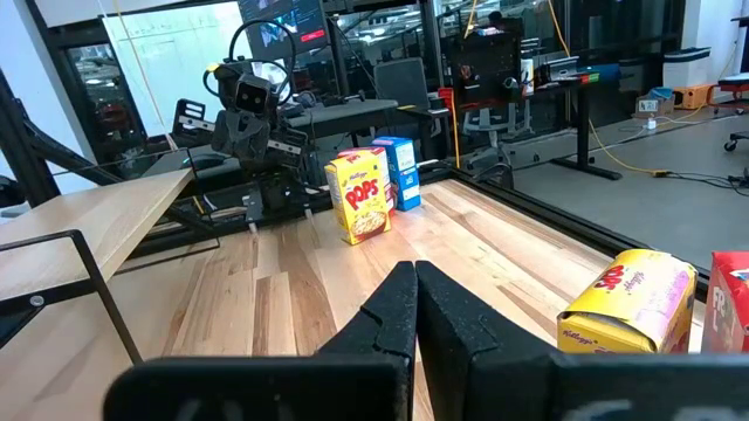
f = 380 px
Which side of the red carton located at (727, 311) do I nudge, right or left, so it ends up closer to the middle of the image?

Right

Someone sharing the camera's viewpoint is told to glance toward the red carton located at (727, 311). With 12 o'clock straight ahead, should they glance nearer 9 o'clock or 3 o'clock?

3 o'clock

